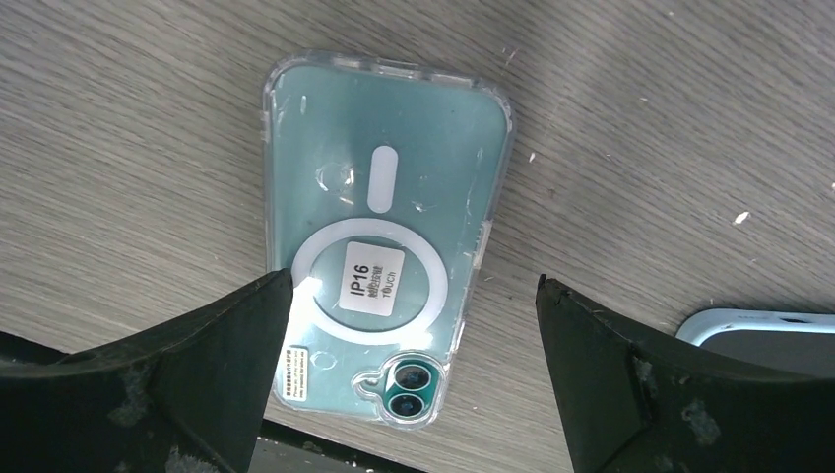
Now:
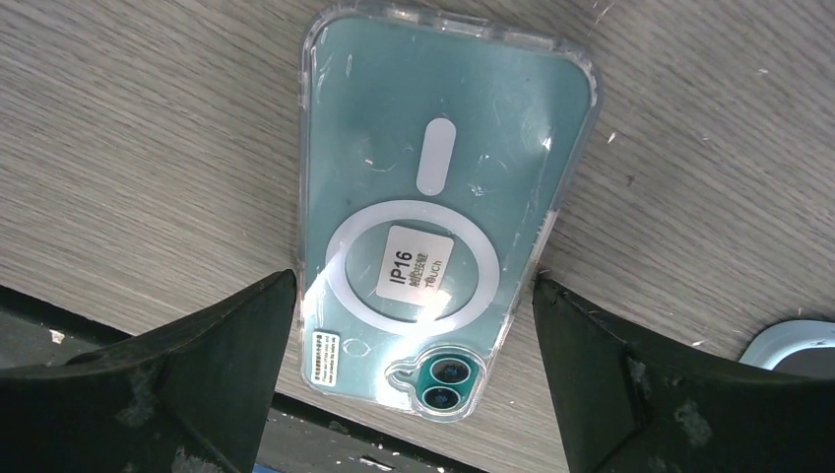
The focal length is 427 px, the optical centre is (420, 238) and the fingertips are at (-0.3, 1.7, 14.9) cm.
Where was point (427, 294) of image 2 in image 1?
[385, 303]
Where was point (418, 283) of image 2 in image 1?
[376, 294]
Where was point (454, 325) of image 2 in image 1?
[412, 332]
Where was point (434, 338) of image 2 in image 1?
[395, 346]
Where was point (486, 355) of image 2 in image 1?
[444, 360]
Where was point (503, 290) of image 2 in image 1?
[452, 296]
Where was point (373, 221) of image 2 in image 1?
[332, 238]
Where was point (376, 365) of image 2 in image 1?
[343, 376]
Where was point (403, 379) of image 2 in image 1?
[369, 389]
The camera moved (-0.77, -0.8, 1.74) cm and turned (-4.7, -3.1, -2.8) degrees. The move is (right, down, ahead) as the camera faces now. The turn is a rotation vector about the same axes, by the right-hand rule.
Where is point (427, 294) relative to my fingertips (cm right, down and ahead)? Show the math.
Match in image 1: (385, 303)
Lens distortion: small
Corrected for the turn = (385, 303) rotated by (4.7, 3.1, 2.8) degrees = (406, 266)
Parallax in y = 266 - 294 = -28 px
Pixels from centre = 266 - 238 = 28 px
Depth = (focal length * move down - pixels from centre * move ahead) / parallax = (427 * (-0.8) - 28 * 1.74) / (-28) = (-341.6 - 48.72) / (-28) = -390.32 / (-28) = 13.9 cm
Right of the camera = (x - centre x) * depth / focal length = (427 - 420) * 13.9 / 427 = 0.2 cm
Down from the camera = (y - centre y) * depth / focal length = (294 - 238) * 13.9 / 427 = 1.8 cm
Offset = (right, down, depth) - fingertips = (0.2, 1.8, 13.9) - (-0.3, 1.7, 14.9) = (0.5, 0.1, -1.0) cm
Between the fingers? yes
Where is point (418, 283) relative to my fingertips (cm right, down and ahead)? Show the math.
Match in image 1: (376, 294)
Lens distortion: small
Corrected for the turn = (376, 294) rotated by (4.7, 3.1, 2.8) degrees = (398, 257)
Parallax in y = 257 - 283 = -26 px
Pixels from centre = 257 - 238 = 19 px
Depth = (focal length * move down - pixels from centre * move ahead) / parallax = (427 * (-0.8) - 19 * 1.74) / (-26) = (-341.6 - 33.06) / (-26) = -374.66 / (-26) = 14.4 cm
Right of the camera = (x - centre x) * depth / focal length = (418 - 420) * 14.4 / 427 = -0.1 cm
Down from the camera = (y - centre y) * depth / focal length = (283 - 238) * 14.4 / 427 = 1.5 cm
Offset = (right, down, depth) - fingertips = (-0.1, 1.5, 14.4) - (-0.3, 1.7, 14.9) = (0.2, -0.2, -0.5) cm
Between the fingers? yes
